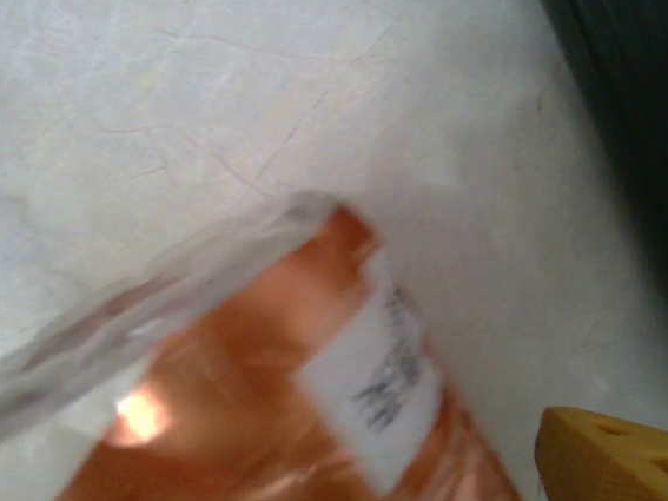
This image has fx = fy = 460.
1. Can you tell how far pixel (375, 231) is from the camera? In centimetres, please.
10.3cm
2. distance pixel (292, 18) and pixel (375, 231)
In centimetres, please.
4.9cm
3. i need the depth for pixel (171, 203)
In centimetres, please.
9.5cm
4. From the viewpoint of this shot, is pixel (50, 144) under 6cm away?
nope
